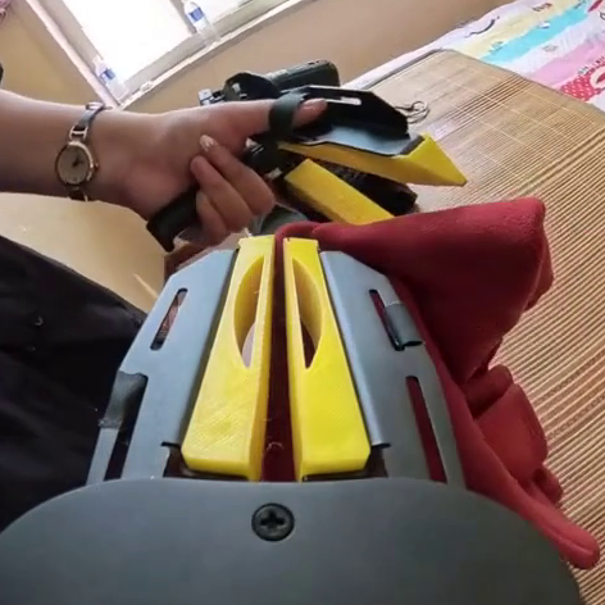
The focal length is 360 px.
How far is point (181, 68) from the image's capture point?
1.311 meters

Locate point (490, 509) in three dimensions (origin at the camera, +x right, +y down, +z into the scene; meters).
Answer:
(0.031, 0.035, 0.051)

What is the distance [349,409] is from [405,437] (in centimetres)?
1.3

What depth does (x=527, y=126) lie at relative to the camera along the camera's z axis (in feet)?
2.421

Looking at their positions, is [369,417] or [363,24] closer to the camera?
[369,417]

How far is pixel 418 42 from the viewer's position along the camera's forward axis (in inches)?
58.88

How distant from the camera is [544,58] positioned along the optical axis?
0.837 meters

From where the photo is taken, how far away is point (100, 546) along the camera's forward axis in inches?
1.69

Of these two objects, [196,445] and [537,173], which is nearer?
[196,445]

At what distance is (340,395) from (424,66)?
1362mm

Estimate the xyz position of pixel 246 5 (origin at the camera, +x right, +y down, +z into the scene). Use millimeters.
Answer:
(-246, -1386, 1305)

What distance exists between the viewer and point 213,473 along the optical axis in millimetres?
63

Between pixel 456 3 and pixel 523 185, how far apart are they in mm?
1535

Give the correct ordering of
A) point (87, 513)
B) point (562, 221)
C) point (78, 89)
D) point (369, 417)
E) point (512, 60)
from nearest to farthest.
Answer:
point (87, 513) → point (369, 417) → point (562, 221) → point (512, 60) → point (78, 89)

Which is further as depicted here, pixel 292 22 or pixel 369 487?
pixel 292 22

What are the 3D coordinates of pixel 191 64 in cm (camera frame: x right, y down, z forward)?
(-48.7, -104.3, 131.3)

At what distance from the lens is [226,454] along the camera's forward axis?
2.53 inches

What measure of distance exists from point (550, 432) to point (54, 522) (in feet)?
1.944

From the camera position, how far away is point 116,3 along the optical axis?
113.6 cm

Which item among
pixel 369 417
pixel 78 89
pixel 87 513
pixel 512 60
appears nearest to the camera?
pixel 87 513

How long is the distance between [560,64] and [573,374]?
0.971 m

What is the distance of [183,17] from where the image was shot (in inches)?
49.51

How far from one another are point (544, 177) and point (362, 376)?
2.684 ft
